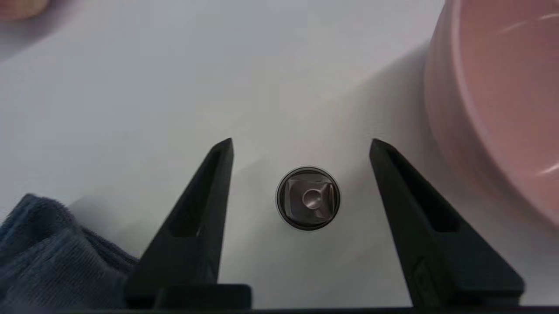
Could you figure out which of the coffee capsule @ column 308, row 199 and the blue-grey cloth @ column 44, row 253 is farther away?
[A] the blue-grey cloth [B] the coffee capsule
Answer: [B]
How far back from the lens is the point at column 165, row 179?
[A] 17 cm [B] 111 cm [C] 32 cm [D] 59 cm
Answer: [A]
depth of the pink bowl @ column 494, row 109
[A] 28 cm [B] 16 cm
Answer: [B]
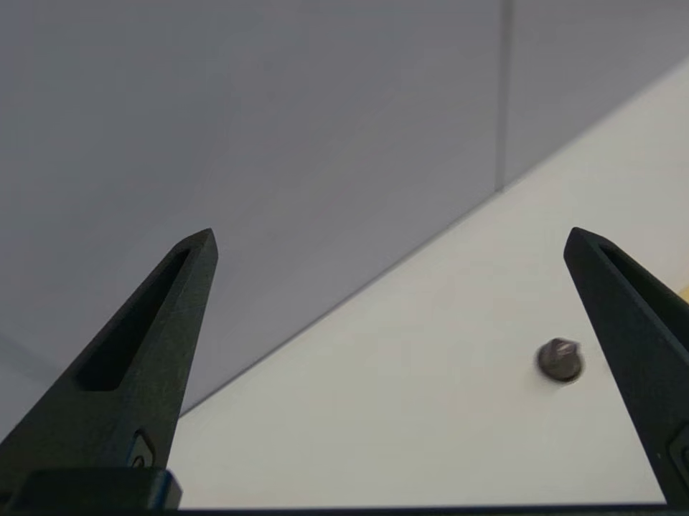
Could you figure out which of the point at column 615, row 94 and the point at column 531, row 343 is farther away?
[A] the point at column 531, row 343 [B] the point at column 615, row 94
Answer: [B]
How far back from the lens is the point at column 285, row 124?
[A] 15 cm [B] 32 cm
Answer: [B]
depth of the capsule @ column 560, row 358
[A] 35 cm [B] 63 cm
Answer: [A]
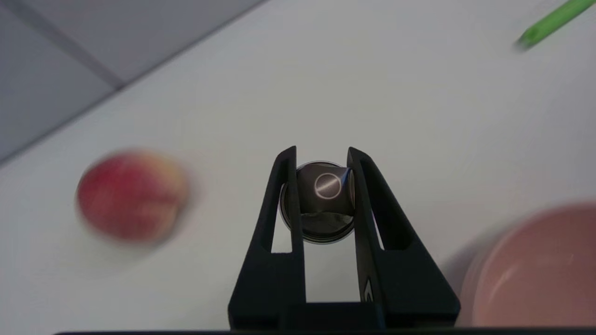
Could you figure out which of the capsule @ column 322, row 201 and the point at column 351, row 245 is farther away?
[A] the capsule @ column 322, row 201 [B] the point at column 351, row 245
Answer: [B]
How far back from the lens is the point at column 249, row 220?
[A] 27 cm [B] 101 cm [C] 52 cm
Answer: [A]
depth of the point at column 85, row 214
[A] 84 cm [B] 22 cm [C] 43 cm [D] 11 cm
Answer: [B]
